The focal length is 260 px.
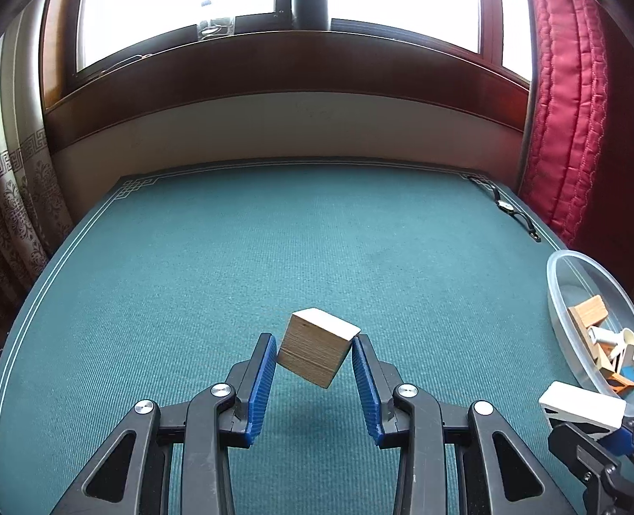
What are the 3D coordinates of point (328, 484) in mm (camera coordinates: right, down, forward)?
(7, 120, 99)

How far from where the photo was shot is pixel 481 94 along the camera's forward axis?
0.372m

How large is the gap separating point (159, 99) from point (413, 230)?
458mm

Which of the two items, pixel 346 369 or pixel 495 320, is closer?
pixel 346 369

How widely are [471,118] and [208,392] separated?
0.584 meters

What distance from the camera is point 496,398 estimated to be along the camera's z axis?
0.430 feet

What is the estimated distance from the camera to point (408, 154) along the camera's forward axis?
0.454 metres

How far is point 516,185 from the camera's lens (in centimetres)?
40.6

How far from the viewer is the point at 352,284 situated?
21.4 cm

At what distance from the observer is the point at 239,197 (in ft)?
1.059

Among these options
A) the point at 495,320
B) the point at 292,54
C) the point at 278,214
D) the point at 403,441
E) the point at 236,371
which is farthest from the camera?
the point at 292,54

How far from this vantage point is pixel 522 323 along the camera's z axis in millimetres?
180

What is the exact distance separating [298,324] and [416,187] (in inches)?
12.81

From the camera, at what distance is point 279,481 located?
3.92 inches

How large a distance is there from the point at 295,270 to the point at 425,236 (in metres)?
0.150

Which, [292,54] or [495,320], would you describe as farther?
[292,54]

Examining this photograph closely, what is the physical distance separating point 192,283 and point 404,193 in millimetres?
293

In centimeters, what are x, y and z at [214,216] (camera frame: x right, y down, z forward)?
(-11.9, -4.8, 28.6)

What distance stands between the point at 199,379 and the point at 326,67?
1.477 feet

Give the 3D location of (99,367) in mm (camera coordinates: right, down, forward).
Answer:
(-167, 82, 134)

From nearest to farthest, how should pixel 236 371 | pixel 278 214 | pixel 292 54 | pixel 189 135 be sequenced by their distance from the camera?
pixel 236 371 < pixel 278 214 < pixel 292 54 < pixel 189 135

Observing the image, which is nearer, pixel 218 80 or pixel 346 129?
pixel 218 80

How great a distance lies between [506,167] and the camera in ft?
1.552
